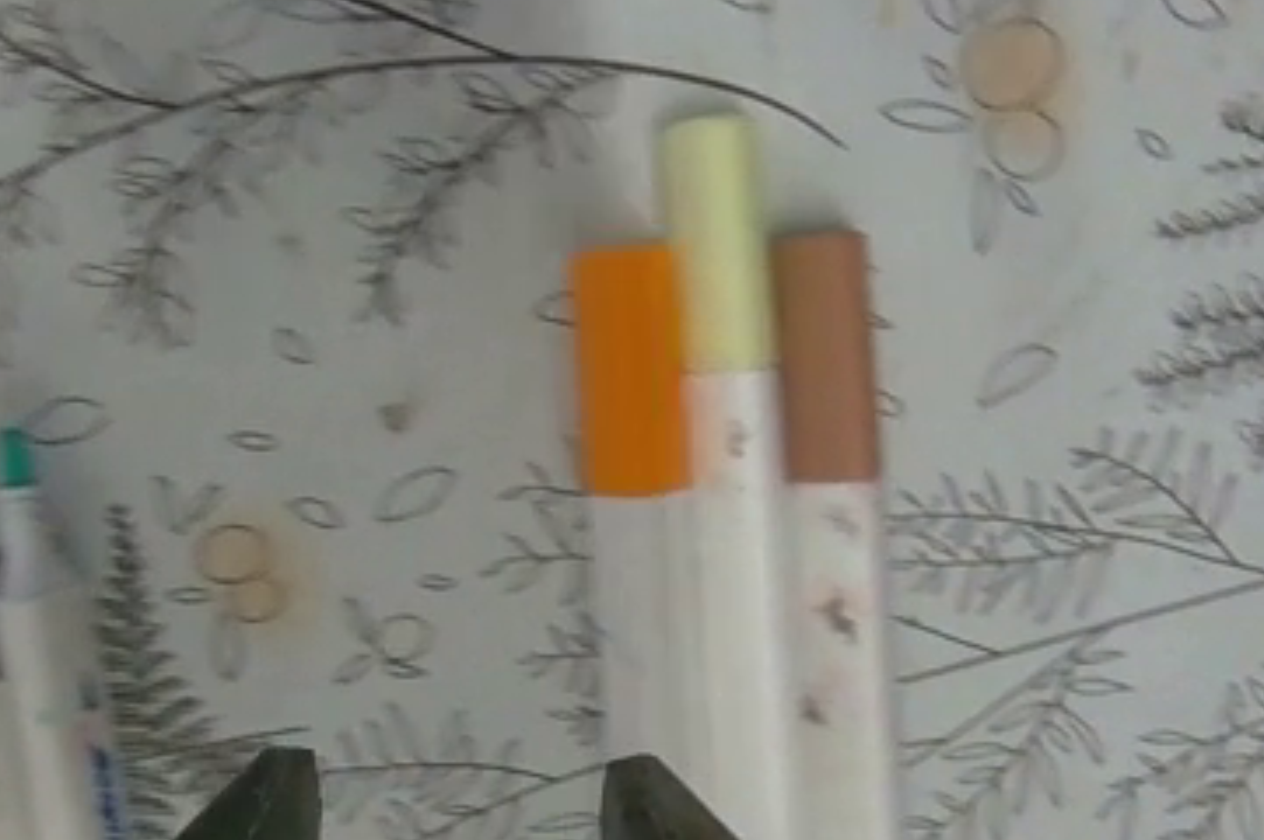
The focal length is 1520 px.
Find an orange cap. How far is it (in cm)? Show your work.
Pixel: (624, 369)
Edge pixels: (621, 247), (637, 495)
Apparent size = sqrt((637 - 621)^2 + (495 - 247)^2) = 249 px
Real size: about 3.0 cm
Depth = focal length * real size / apparent size = 1520 * 3.0 / 249 = 18.3 cm
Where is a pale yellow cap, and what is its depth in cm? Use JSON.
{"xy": [709, 201], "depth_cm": 18.3}
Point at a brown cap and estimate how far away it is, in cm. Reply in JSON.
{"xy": [824, 355], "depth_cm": 18.7}
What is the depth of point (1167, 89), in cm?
19.4
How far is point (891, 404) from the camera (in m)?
0.20
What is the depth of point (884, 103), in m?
0.19
